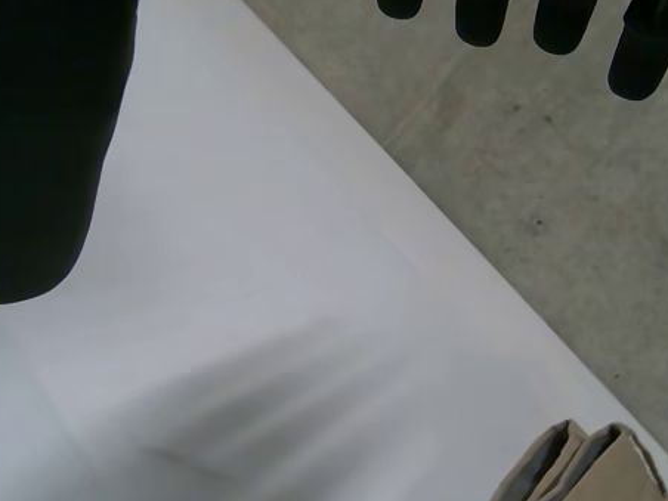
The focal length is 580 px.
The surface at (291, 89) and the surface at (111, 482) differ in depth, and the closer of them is the surface at (111, 482).
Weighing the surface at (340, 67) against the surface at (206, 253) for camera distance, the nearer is the surface at (206, 253).
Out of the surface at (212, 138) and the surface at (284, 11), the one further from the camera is the surface at (284, 11).
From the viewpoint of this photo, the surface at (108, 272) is 0.33 meters away.
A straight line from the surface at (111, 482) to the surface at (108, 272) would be 0.12 meters long.
